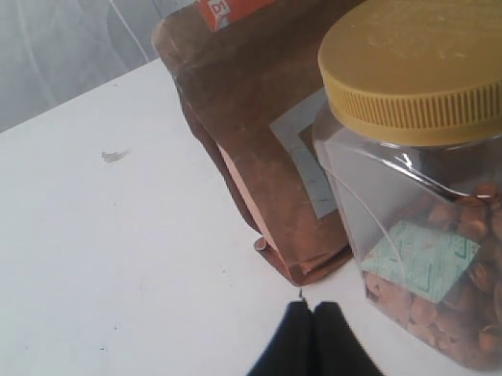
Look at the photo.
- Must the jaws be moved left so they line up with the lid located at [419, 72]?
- No.
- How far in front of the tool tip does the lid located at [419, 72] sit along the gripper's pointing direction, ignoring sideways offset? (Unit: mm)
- Approximately 48 millimeters.
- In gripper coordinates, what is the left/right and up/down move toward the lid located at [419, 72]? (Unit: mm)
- Right 32 millimeters, up 60 millimeters.
